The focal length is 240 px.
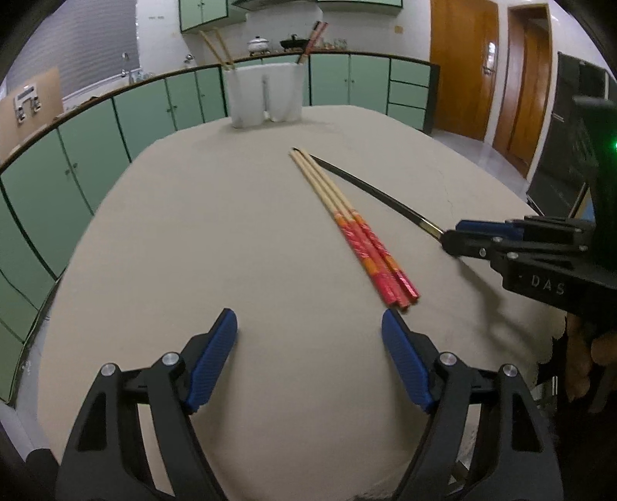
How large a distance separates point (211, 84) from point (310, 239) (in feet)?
8.116

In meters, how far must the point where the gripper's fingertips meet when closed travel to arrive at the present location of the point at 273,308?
0.021

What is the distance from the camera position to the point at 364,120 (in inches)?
16.35

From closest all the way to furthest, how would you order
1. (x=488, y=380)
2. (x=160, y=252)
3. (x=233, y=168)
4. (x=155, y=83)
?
(x=488, y=380)
(x=160, y=252)
(x=233, y=168)
(x=155, y=83)

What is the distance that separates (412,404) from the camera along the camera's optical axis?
0.089 metres

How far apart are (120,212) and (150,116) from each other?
5.203 feet

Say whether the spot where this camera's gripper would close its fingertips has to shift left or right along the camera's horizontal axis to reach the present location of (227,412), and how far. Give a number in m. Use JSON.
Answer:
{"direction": "left", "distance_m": 0.039}

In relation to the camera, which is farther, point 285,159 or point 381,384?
point 285,159

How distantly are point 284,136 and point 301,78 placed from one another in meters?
0.153

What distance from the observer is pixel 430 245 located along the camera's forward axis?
0.163 m

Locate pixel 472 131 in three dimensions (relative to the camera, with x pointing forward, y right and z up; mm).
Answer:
(2143, 2022, 1514)

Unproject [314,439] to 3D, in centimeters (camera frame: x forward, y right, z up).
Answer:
(8.1, 0.2, -8.3)

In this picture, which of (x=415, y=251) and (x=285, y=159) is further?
(x=285, y=159)

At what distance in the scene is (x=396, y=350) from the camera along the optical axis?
0.310 feet

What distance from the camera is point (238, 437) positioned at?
0.081 m

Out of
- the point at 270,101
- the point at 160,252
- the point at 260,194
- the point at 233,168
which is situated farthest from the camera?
the point at 270,101

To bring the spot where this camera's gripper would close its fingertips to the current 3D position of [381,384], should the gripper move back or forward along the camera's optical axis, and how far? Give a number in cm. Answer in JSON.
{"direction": "back", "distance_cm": 3.2}

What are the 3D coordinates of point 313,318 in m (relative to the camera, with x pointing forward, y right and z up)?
(0.127, 0.002, -0.036)

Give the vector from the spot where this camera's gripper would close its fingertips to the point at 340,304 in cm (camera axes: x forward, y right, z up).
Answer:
(0.2, 1.8, 0.5)

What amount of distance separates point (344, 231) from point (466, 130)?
3.142m

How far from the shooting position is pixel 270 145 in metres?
0.311

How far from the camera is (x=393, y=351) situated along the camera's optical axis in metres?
0.098

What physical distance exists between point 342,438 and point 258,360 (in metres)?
0.057

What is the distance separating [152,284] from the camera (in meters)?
0.143

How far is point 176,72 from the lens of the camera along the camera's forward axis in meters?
1.232

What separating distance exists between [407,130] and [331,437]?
472 millimetres

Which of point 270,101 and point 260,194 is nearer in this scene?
point 260,194
